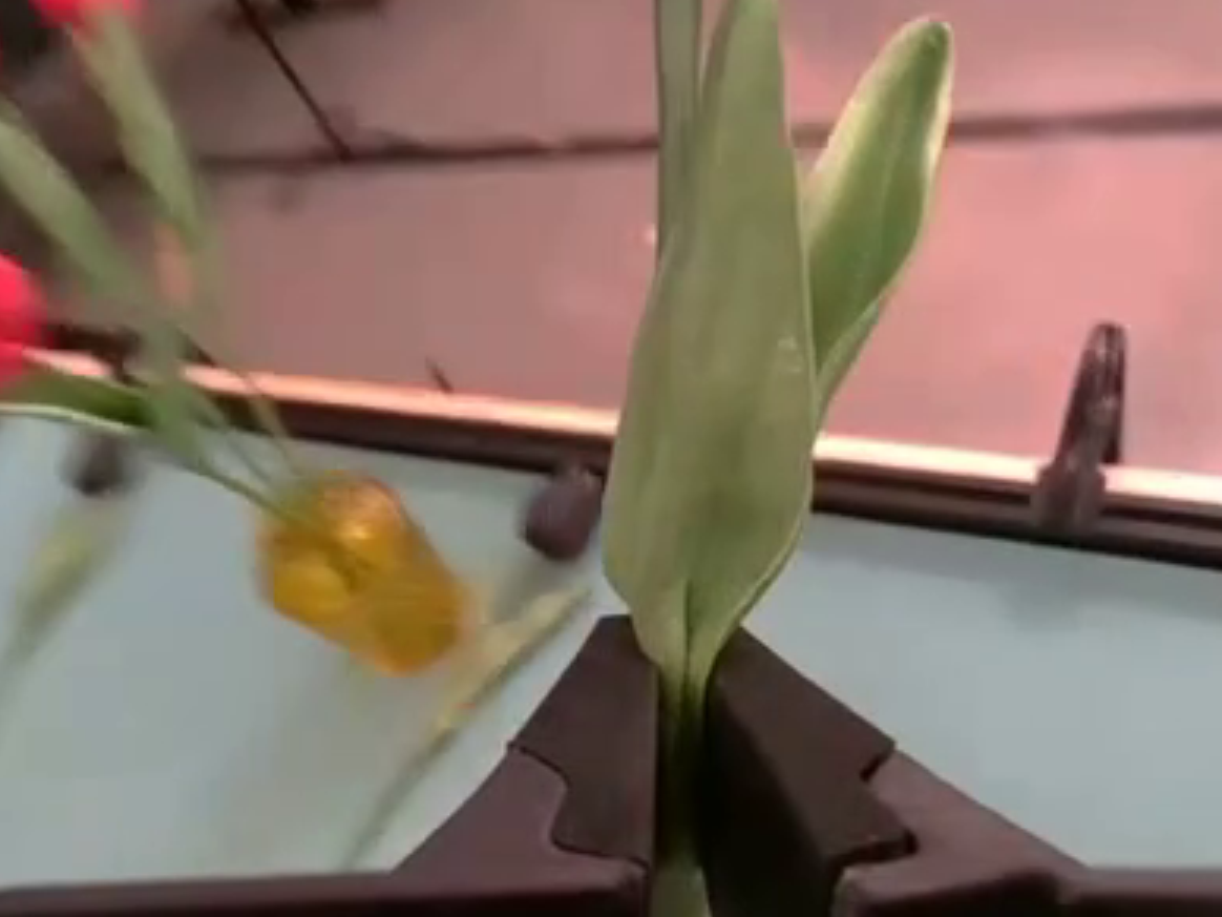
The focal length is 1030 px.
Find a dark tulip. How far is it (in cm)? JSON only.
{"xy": [565, 505], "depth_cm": 47.6}
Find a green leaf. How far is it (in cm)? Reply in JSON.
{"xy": [713, 455], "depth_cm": 9.8}
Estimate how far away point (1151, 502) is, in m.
0.389
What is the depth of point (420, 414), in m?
0.577
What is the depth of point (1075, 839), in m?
0.345
